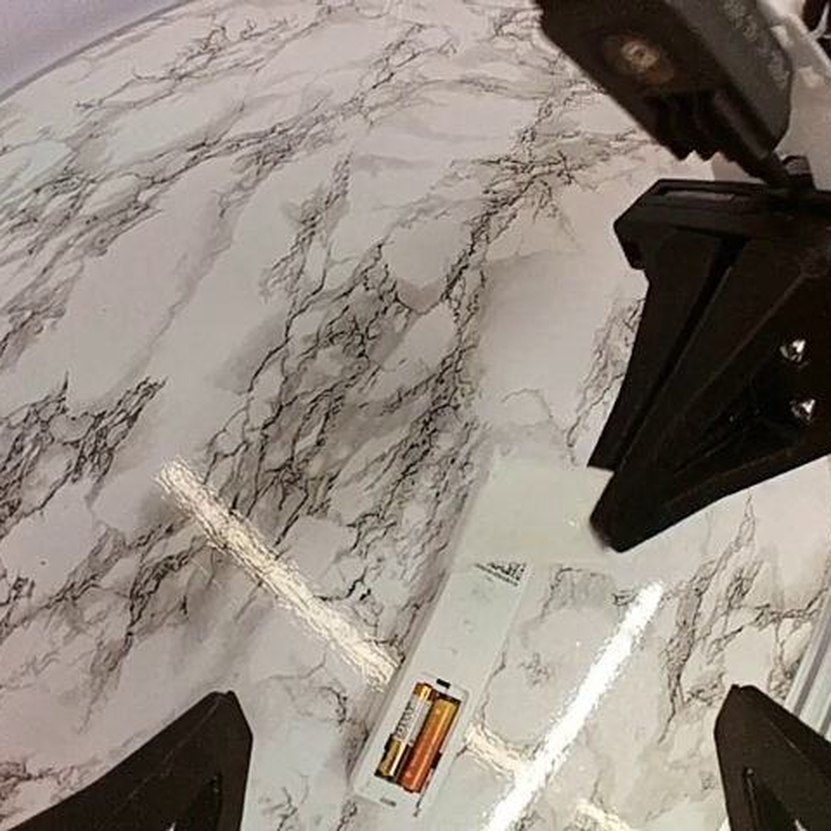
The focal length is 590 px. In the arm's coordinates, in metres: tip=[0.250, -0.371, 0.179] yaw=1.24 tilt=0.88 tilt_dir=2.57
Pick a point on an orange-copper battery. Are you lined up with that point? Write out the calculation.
Orange-copper battery: pixel (440, 719)
Where the gripper would land, going straight down: (387, 700)
Gap right in the image ≈ 0.023 m
Gap up in the image ≈ -0.008 m
Image right, in the arm's axes = (cos(yaw), sin(yaw)) = (cos(1.24), sin(1.24)) = (0.325, 0.946)
Image up, in the arm's axes = (-sin(yaw), cos(yaw)) = (-0.946, 0.325)
Move = gap right * image right + gap up * image up = 0.023 * (0.325, 0.946) + (-0.008) * (-0.946, 0.325) = (0.015, 0.019) m
Target = tip + move = (0.250, -0.371) + (0.015, 0.019) = (0.265, -0.352) m
Length of the move = sqrt(0.015^2 + 0.019^2) = 0.024 m
Lined up (within 0.02 m)? 0.024 >= 0.02, so no
